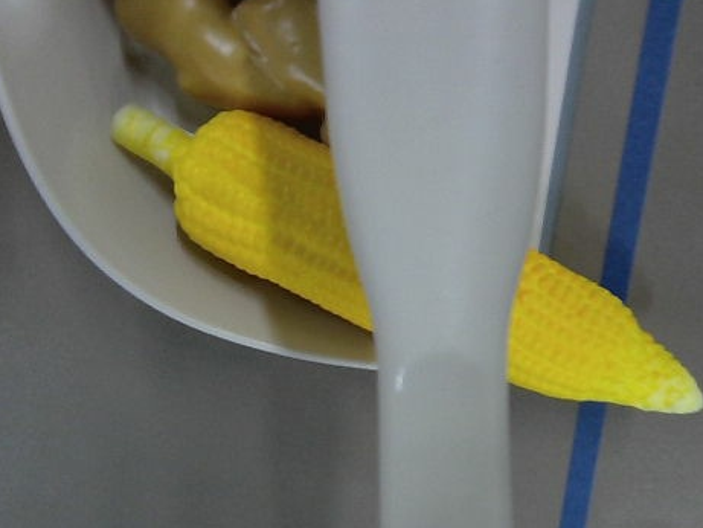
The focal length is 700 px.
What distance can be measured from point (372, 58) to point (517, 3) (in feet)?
0.084

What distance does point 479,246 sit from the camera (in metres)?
0.119

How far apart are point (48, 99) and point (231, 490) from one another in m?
0.157

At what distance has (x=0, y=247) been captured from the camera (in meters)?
0.271

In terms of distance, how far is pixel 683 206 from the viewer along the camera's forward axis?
0.215 meters

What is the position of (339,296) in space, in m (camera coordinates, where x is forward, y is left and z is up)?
(0.199, 0.003, -0.009)

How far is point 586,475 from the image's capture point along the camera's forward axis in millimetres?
243

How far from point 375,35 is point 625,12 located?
0.399 feet

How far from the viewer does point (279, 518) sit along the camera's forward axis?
0.274 meters

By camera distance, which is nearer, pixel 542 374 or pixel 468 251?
pixel 468 251

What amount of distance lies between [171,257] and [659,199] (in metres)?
0.152

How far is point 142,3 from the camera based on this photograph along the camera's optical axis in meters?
0.209

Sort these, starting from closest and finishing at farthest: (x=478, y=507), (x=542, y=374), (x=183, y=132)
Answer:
(x=478, y=507) → (x=542, y=374) → (x=183, y=132)

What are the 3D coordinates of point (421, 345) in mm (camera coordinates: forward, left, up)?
(119, -12, -14)

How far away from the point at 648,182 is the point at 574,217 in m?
0.025

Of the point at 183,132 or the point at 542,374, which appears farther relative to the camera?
the point at 183,132

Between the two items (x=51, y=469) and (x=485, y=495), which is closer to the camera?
(x=485, y=495)

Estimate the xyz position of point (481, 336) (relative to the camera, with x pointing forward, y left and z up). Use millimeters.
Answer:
(120, -22, -12)

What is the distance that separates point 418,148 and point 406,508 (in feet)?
0.198

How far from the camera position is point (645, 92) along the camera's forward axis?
0.212m

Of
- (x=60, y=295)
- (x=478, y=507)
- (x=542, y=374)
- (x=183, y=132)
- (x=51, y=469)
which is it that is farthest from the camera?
(x=51, y=469)

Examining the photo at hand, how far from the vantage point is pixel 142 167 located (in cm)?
23.0

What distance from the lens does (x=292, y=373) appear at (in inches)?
10.12
